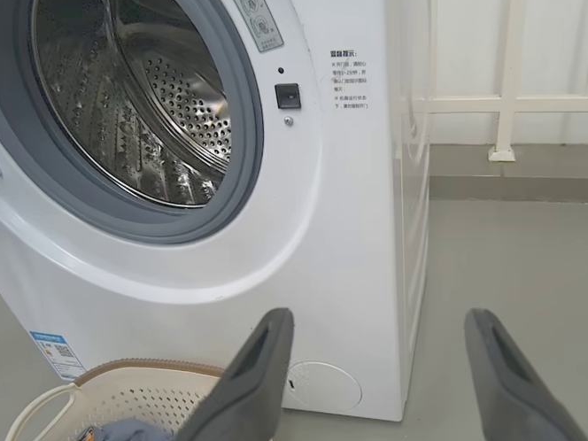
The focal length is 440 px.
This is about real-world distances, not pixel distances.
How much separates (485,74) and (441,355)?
0.739 meters

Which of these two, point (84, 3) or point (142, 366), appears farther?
point (84, 3)

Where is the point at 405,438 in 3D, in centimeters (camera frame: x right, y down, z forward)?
(14.8, 29.6, 55.4)

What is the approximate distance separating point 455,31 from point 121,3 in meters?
0.719

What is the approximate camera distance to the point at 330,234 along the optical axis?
0.435 meters

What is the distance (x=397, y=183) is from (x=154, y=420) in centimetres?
49.2

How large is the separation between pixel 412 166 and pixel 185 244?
28.3cm

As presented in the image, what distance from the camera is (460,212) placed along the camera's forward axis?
3.404ft

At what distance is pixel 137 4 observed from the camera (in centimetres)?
76.8

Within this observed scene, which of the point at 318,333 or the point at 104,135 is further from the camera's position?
the point at 104,135

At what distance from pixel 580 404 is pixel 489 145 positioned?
2.600ft

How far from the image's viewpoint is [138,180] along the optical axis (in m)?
0.648

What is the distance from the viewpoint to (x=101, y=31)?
2.522 feet

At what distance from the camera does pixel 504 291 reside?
76.1cm

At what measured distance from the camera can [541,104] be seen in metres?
1.009

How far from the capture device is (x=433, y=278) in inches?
33.01

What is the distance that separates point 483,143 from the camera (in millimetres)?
1163

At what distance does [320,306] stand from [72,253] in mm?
336

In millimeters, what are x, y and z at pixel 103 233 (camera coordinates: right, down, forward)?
(-231, 17, 572)

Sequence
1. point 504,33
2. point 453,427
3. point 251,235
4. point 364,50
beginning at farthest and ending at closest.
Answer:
point 504,33 > point 453,427 > point 251,235 > point 364,50

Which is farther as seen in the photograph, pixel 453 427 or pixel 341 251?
pixel 453 427

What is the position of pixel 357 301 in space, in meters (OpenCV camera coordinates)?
(0.069, 0.089, 0.468)

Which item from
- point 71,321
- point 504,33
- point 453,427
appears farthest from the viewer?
point 504,33
